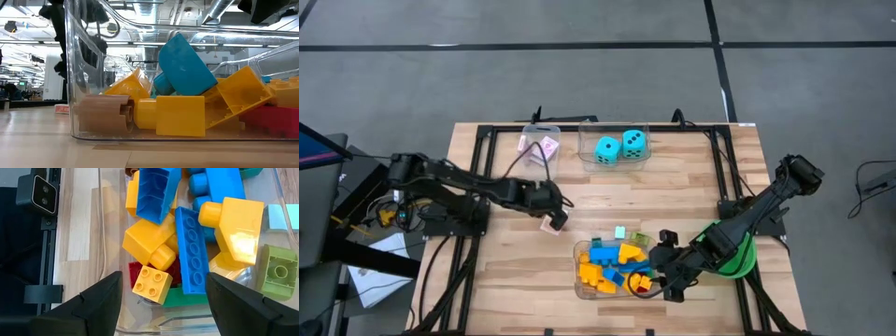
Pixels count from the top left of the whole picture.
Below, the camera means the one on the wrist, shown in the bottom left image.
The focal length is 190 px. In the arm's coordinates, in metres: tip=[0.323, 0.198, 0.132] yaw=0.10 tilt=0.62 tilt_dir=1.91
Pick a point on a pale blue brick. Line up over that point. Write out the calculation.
Pale blue brick: at (288, 216)
Going straight down, the gripper lands at: (173, 287)
Gap right in the image ≈ 0.141 m
Gap up in the image ≈ 0.083 m
Image right, in the arm's axes = (cos(yaw), sin(yaw)) = (cos(0.10), sin(0.10)) = (0.995, 0.100)
Image up, in the arm's axes = (-sin(yaw), cos(yaw)) = (-0.100, 0.995)
Move = gap right × image right + gap up × image up = 0.141 × (0.995, 0.100) + 0.083 × (-0.100, 0.995) = (0.132, 0.097) m
Target = tip + move = (0.323, 0.198) + (0.132, 0.097) = (0.455, 0.295) m
Length of the move = √(0.132² + 0.097²) = 0.164 m
Already lined up (within 0.02 m)? 0.164 ≥ 0.02, so no
